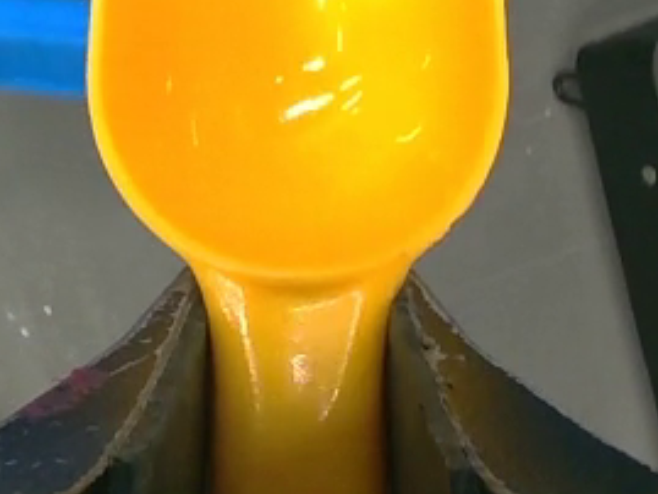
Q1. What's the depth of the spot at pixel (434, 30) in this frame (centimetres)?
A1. About 13 centimetres from the camera.

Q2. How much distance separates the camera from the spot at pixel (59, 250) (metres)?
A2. 0.40 metres or so.

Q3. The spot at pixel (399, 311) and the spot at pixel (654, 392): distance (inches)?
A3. Estimated: 16 inches.

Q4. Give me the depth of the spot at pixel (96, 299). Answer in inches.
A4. I'd estimate 16 inches.

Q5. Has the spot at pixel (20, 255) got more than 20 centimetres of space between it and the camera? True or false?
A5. True.

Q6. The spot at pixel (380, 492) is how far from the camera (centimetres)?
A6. I'd say 12 centimetres.

